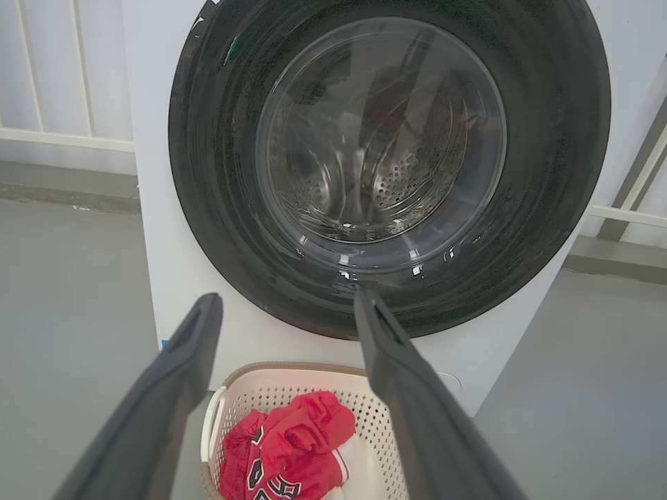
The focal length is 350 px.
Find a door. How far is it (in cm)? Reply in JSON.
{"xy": [550, 137], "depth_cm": 35.5}
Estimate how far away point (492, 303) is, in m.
0.45
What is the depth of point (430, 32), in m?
0.35
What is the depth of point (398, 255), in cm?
50.2
